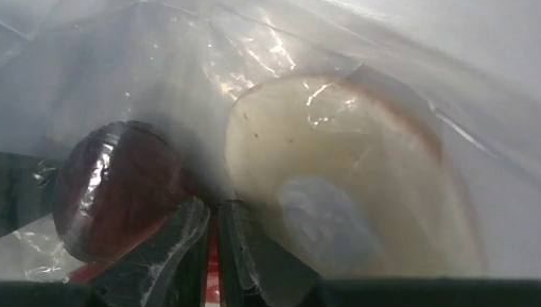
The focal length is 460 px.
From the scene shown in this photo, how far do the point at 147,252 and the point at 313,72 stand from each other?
0.233 ft

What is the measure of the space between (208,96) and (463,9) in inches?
3.08

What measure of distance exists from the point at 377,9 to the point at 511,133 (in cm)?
5.0

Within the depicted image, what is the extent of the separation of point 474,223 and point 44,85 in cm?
16.6

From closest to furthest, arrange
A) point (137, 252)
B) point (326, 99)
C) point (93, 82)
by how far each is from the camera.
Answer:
point (137, 252) < point (326, 99) < point (93, 82)

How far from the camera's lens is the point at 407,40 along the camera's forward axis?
132mm

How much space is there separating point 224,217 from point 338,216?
34 millimetres

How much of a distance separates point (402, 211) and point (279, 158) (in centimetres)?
3.7

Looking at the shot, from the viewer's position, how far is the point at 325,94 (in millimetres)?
129

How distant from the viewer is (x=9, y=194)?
170 millimetres

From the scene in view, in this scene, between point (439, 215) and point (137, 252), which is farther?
point (439, 215)

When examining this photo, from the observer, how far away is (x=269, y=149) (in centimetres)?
13.5

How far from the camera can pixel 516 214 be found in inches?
5.53

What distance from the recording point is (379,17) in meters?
0.13

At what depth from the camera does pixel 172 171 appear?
15.2 cm

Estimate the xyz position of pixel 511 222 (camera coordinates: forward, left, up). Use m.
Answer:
(0.142, -0.070, -0.020)

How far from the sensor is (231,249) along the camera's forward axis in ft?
0.33

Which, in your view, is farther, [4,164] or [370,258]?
[4,164]

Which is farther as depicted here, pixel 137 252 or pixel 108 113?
pixel 108 113

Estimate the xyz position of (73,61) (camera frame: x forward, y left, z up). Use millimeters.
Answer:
(170, 77, 36)

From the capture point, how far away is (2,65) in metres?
0.19

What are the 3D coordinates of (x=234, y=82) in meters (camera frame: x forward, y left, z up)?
(0.147, 0.012, 0.023)

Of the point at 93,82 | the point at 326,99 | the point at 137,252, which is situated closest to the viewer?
the point at 137,252
